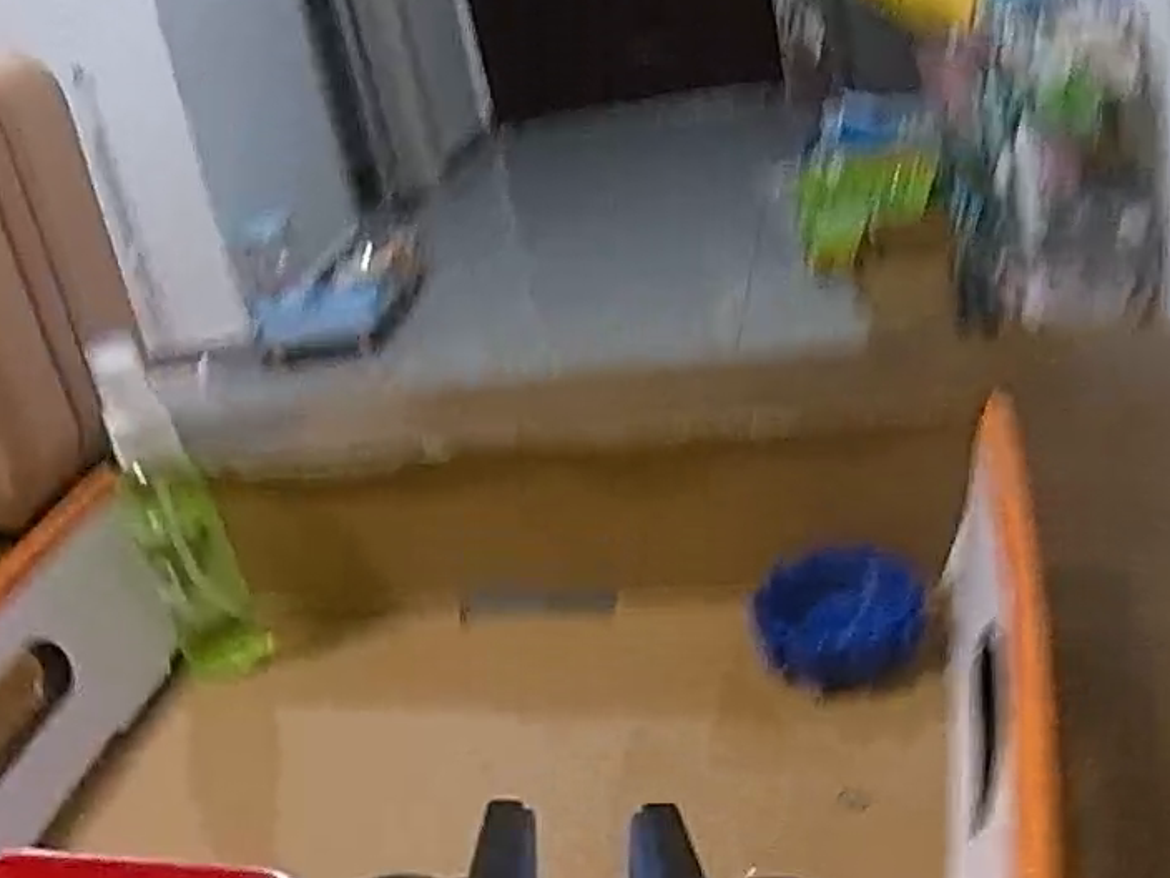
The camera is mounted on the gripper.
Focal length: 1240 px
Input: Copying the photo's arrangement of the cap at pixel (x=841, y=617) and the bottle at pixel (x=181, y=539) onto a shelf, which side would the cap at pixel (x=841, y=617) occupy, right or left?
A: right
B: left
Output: A
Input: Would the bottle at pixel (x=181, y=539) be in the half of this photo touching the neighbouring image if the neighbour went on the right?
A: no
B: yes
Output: A
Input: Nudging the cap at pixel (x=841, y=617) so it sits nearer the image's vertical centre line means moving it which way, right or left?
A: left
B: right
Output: A
